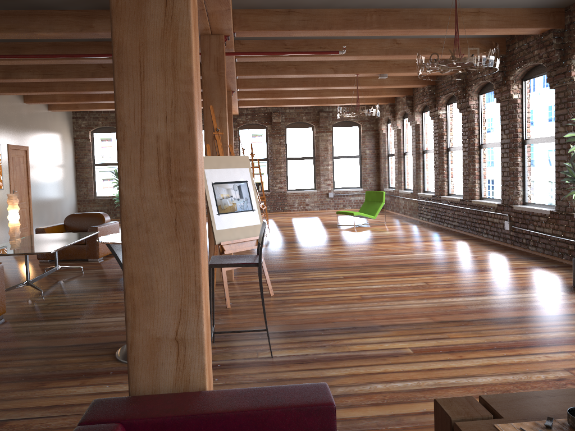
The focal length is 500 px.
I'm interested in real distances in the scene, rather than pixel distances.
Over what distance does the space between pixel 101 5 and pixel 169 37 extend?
4686mm

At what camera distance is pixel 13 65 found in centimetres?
871

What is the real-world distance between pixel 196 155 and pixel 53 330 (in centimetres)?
352

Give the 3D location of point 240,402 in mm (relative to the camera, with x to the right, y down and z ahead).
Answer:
(-163, 730, 1727)

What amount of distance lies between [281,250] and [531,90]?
4.76 meters

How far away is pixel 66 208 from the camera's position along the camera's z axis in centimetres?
1410

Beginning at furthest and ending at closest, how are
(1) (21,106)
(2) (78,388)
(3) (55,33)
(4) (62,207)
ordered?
(4) (62,207) > (1) (21,106) > (3) (55,33) > (2) (78,388)

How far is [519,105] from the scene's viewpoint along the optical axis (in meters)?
7.93

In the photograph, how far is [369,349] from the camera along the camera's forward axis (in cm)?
381

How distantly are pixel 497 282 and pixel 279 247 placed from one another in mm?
4007

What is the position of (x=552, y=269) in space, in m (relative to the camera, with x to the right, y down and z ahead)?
(3.41, 0.98, 6.39)

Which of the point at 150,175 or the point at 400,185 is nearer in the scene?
the point at 150,175

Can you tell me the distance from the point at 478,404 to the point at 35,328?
165 inches

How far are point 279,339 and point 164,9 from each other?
2974mm

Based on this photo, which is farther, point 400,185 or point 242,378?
point 400,185

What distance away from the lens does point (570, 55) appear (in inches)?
254

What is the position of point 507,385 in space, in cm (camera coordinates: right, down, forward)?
(138, 121, 311)

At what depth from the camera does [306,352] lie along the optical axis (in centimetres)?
378

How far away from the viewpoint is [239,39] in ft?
24.9

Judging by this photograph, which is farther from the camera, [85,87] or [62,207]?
[62,207]

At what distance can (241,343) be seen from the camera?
4.02 meters

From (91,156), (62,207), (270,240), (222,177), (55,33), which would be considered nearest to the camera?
(222,177)

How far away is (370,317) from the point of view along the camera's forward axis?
181 inches
